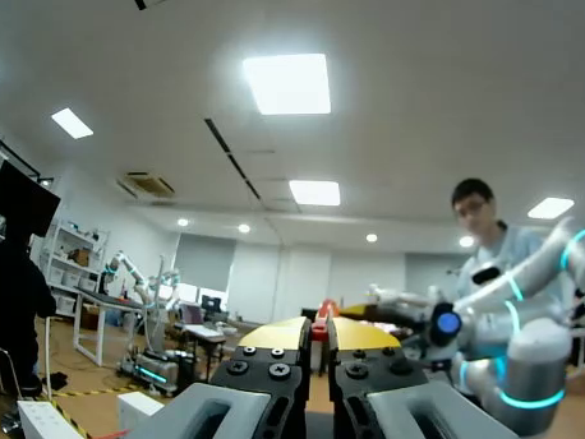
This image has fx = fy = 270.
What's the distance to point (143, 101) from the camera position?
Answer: 2.16 m
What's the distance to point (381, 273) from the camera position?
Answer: 4.69 m
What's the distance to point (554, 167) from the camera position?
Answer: 1.97 m
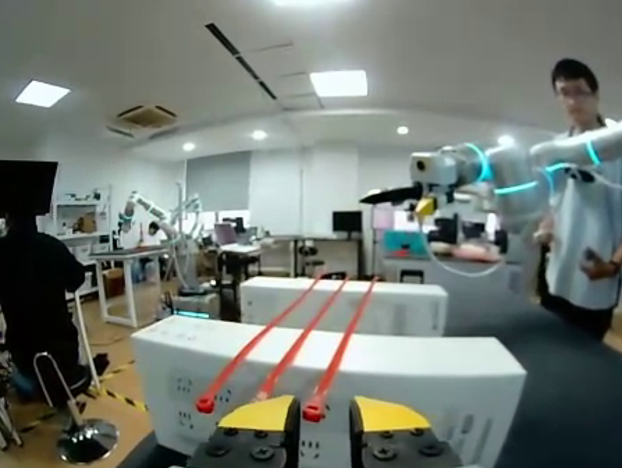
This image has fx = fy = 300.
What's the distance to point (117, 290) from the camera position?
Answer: 3.82 m
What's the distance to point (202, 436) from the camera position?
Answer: 0.17 m
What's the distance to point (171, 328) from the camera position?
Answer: 0.21 m
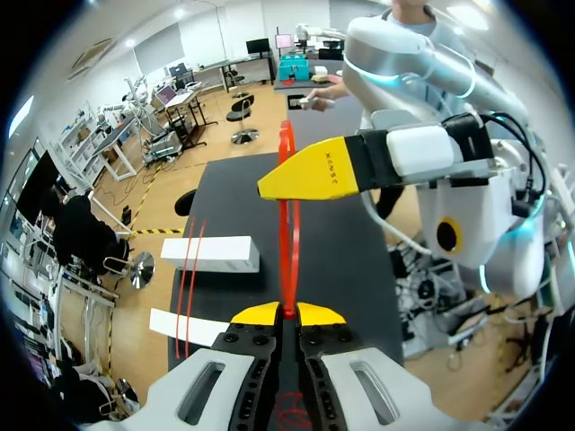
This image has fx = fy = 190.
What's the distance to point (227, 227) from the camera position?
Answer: 0.62 m
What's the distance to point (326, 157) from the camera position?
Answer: 0.08 m
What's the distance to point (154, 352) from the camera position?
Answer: 0.97 m
